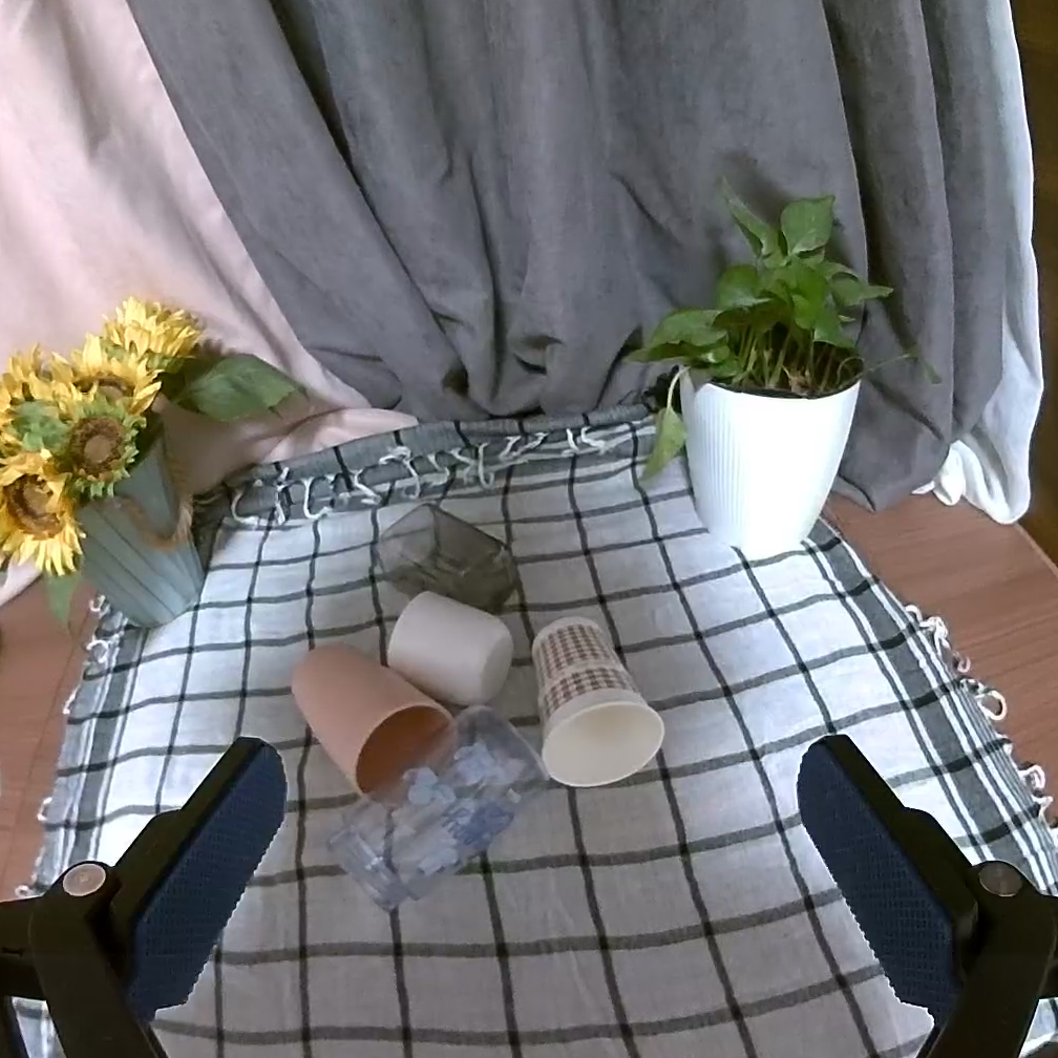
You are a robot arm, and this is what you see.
<question>Does the patterned paper cup at (604, 729) measure wider than 10 centimeters across?</question>
<answer>no</answer>
<question>Can you estimate how long the patterned paper cup at (604, 729) is?</question>
<answer>10.5 centimeters</answer>
<question>Estimate how far from the lens the checked cloth is.</question>
<answer>28.3 centimeters</answer>
<question>The patterned paper cup at (604, 729) and the white pot: which is further from the camera?</question>
<answer>the white pot</answer>
